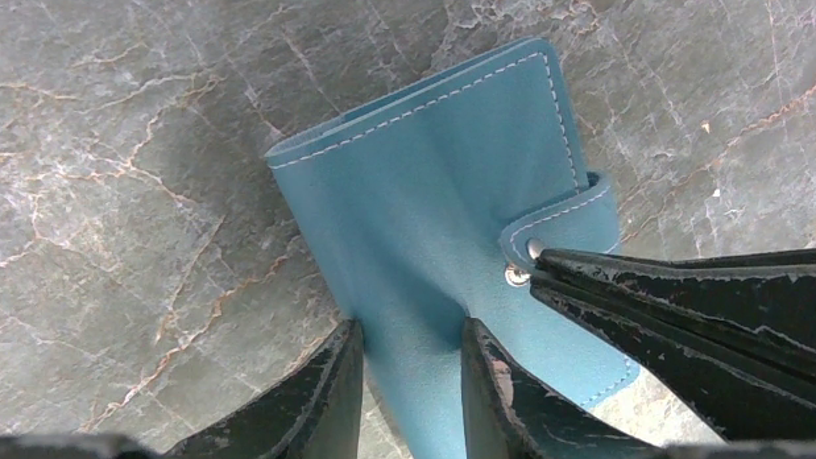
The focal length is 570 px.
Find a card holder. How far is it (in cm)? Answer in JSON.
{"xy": [431, 195], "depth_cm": 13.4}
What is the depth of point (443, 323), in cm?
14.6
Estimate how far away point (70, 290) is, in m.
0.133
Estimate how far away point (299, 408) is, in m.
0.089
